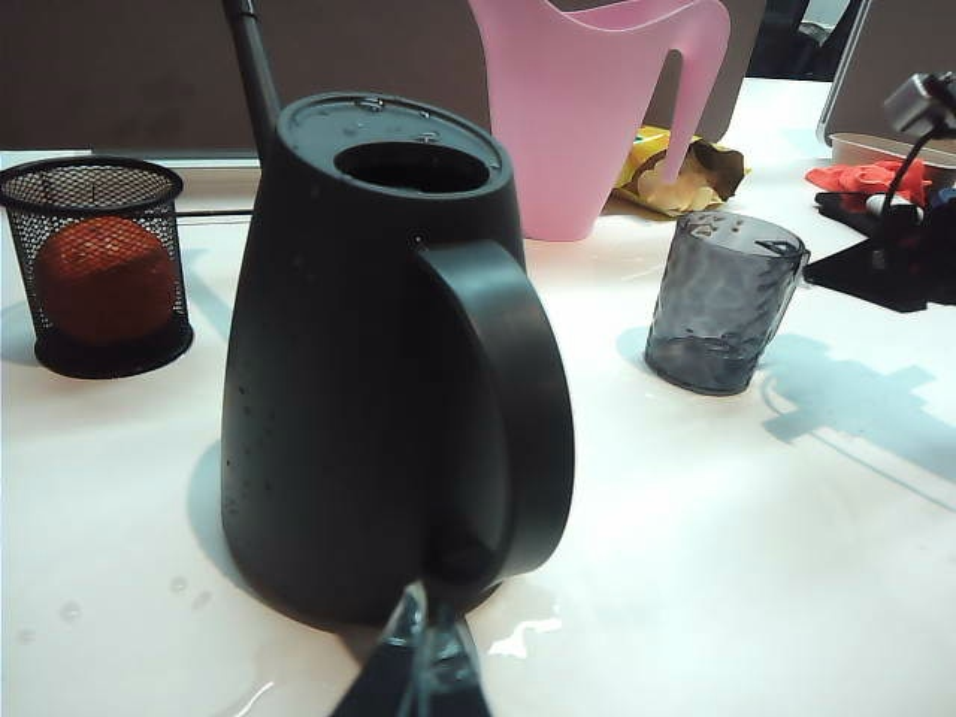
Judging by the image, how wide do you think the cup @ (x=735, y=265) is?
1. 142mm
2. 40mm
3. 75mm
3.

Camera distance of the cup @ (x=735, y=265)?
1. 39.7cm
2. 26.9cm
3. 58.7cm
1.

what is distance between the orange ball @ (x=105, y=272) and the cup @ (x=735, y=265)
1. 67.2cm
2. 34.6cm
2.

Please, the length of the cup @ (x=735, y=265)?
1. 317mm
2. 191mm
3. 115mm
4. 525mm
3.

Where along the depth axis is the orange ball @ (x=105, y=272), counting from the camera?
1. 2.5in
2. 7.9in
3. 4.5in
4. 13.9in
4.

